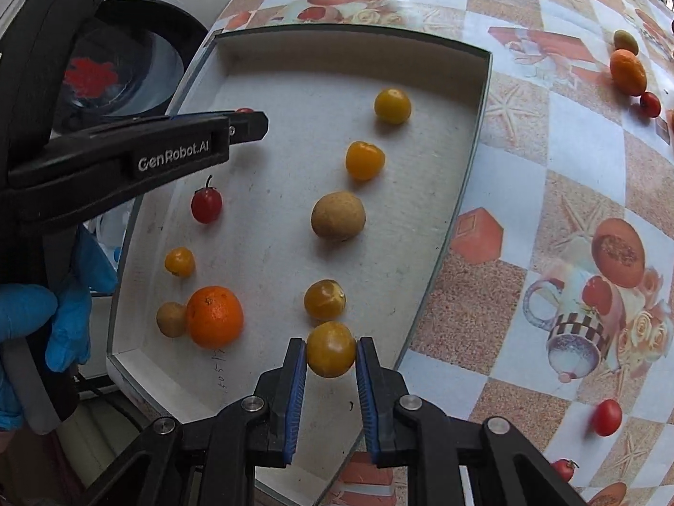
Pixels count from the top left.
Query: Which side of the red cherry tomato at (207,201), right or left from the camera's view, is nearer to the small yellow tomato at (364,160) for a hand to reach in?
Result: Right.
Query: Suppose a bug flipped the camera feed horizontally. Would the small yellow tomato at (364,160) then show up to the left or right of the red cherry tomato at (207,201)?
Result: Left.
